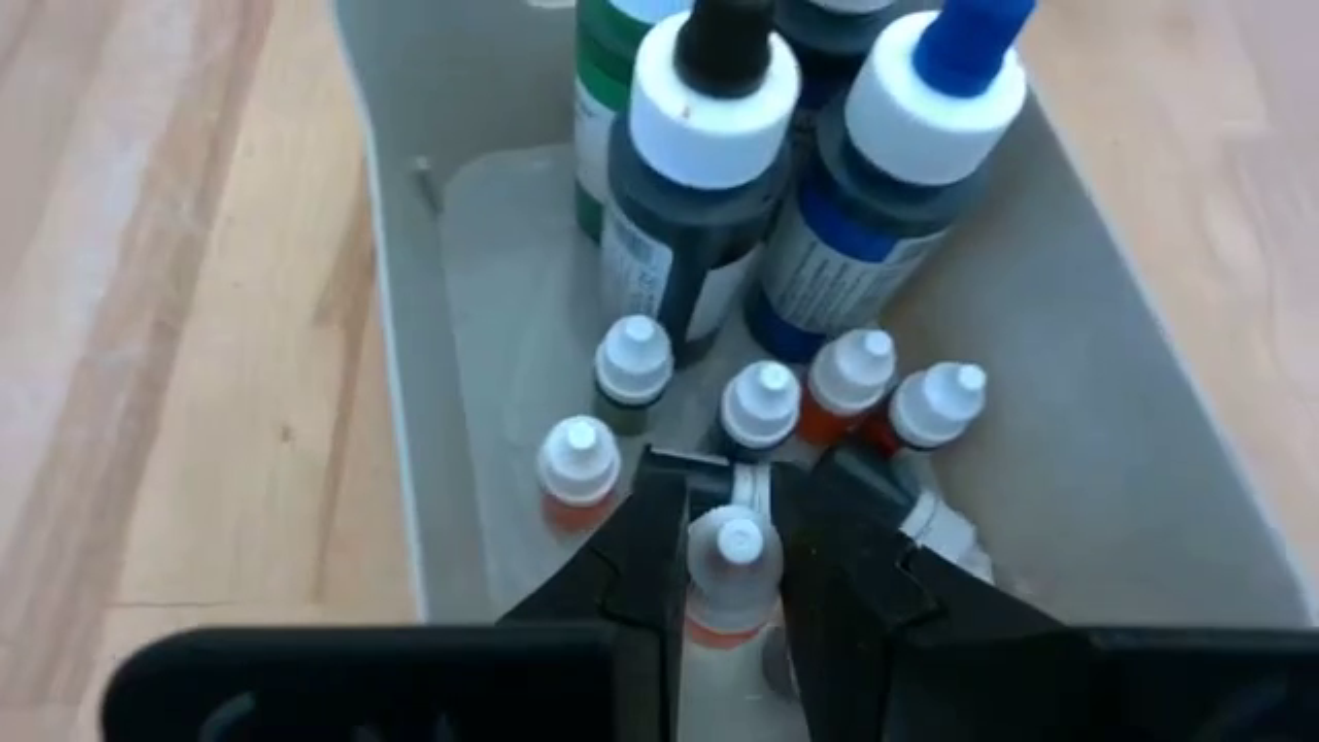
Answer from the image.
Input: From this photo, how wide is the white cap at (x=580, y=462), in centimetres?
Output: 1.7 centimetres.
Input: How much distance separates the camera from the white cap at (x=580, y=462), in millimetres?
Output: 138 millimetres.
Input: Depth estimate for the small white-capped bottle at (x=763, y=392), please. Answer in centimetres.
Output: 14.5 centimetres.
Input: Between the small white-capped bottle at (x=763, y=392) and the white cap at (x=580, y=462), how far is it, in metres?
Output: 0.042 metres.
